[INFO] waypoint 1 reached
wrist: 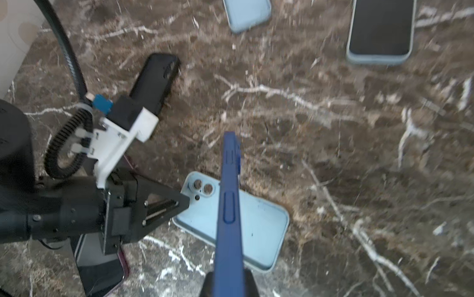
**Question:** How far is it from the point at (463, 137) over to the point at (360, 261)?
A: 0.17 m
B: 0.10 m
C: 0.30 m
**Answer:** A

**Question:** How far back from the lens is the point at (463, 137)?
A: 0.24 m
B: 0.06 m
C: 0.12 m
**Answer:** A

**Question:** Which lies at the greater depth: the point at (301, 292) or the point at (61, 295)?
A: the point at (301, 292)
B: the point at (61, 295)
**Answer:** B

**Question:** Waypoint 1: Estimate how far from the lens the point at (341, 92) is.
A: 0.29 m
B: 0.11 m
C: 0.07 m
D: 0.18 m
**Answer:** A

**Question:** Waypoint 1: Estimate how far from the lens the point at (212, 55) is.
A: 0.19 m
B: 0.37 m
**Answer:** B

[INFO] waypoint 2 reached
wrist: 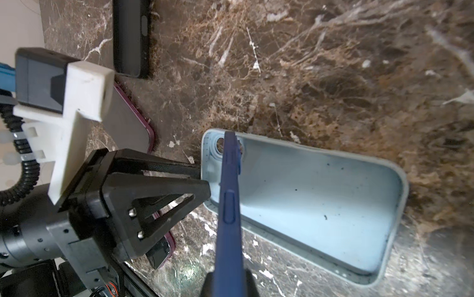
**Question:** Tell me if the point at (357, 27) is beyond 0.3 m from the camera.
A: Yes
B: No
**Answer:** B

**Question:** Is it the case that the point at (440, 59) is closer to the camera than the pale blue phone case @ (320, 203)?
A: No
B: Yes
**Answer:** B

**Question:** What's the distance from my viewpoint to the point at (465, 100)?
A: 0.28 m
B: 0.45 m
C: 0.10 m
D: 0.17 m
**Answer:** C

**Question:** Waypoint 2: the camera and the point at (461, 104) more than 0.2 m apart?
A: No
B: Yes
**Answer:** A

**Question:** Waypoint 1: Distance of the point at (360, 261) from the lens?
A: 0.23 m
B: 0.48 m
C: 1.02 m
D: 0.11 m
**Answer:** A

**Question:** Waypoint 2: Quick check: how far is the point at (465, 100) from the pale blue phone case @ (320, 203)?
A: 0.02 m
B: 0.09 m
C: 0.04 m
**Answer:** B

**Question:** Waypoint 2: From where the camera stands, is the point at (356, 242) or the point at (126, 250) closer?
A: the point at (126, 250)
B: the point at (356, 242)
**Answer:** B

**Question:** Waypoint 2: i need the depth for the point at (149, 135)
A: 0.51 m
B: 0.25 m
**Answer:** B

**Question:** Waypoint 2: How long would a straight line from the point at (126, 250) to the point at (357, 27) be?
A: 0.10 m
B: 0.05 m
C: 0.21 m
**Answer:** C

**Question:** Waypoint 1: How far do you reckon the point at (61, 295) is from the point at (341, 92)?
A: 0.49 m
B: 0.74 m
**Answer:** A

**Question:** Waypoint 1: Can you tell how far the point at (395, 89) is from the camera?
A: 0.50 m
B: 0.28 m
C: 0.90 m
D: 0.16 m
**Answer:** B

